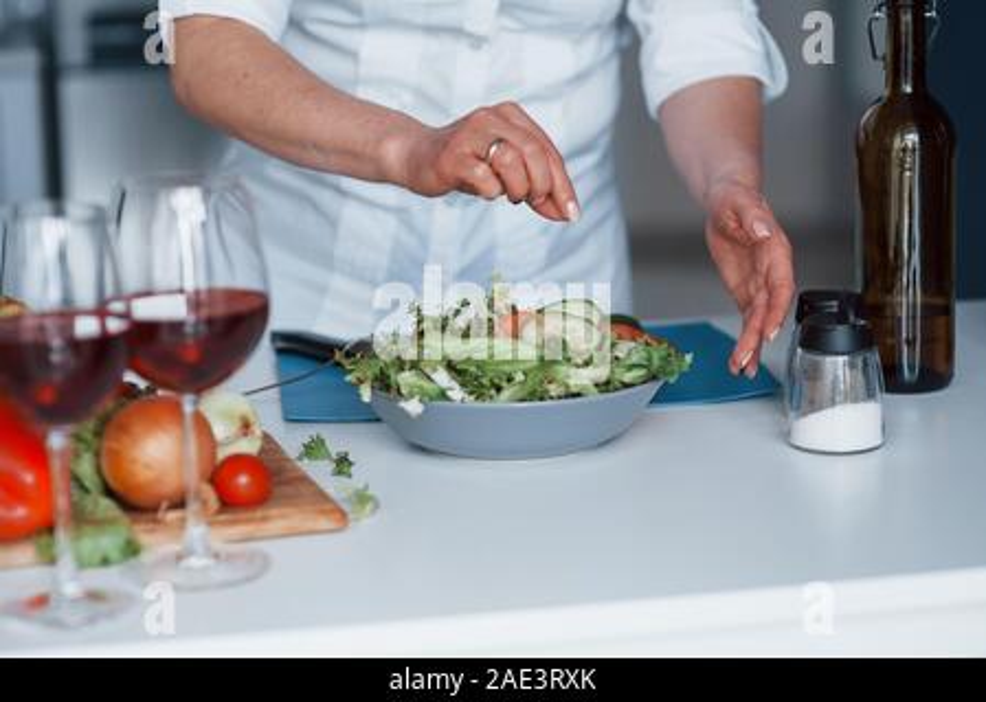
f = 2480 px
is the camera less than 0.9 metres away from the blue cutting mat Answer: No.
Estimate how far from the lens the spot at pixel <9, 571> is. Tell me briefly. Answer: It's roughly 1.43 metres from the lens.
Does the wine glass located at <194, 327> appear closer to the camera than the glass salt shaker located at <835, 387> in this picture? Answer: Yes.
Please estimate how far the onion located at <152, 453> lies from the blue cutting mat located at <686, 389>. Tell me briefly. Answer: Around 0.48 metres, point to point.
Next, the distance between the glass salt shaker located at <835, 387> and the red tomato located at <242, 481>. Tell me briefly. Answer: They're about 0.41 metres apart.
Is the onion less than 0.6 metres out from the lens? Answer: No.
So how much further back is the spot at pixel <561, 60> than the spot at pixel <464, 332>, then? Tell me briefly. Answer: Just about 0.46 metres.
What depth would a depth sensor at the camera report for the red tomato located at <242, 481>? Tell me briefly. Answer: Depth: 1.48 metres.
